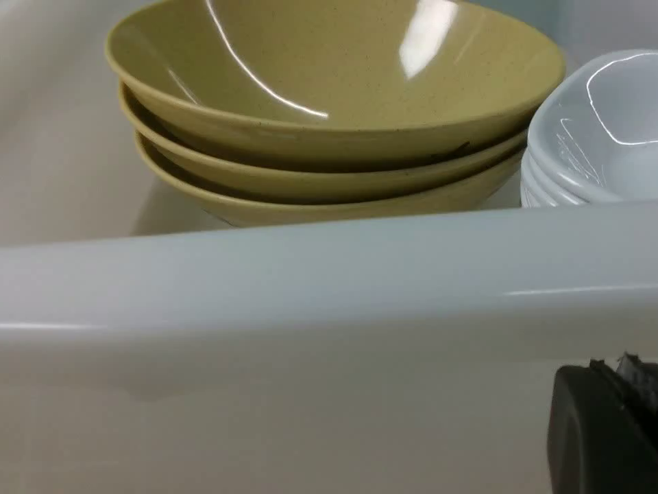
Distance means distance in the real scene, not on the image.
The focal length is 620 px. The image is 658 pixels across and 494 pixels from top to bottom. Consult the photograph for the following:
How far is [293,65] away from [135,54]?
4.67 inches

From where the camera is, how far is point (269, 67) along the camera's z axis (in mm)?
435

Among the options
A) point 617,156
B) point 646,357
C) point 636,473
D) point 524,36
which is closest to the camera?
point 636,473

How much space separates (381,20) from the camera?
0.439 m

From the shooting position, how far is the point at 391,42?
17.19 inches

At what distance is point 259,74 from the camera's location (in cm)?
43.3

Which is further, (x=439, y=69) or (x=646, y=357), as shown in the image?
(x=439, y=69)

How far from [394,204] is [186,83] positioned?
186mm

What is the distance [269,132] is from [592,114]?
0.429 ft

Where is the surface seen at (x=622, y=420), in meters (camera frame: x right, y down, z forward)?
(0.045, 0.027, 0.092)

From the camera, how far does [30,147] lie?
0.320 m

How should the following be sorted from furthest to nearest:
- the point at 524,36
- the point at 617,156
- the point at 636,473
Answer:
the point at 524,36
the point at 617,156
the point at 636,473

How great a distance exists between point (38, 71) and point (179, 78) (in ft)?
0.258

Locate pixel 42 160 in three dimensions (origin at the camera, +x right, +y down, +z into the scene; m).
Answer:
(-0.145, -0.044, 0.328)

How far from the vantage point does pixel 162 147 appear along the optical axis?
30.2 cm

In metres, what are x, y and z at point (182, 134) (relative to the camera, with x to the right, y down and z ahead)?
(-0.067, -0.052, 0.293)

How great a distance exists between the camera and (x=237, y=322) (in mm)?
136

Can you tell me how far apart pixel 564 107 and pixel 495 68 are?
14.9cm

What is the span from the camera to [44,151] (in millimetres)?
332

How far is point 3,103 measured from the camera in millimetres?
303

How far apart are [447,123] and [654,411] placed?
171 mm

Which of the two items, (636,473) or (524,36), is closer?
(636,473)

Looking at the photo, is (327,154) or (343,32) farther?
(343,32)
